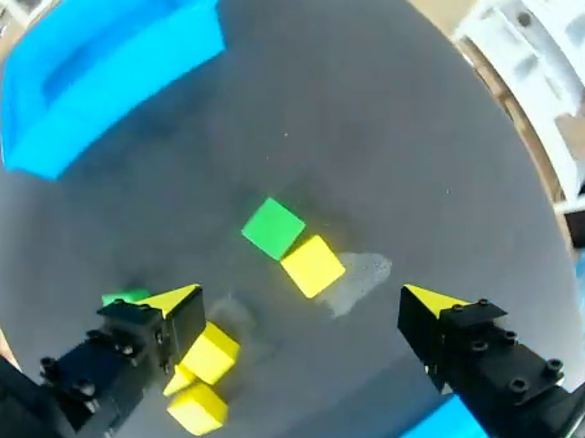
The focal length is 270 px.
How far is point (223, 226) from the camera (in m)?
0.192
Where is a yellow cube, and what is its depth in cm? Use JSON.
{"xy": [312, 267], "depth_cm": 16.5}
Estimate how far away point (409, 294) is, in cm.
9.7
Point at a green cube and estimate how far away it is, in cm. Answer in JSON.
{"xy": [272, 229], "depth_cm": 16.5}
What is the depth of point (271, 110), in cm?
21.1
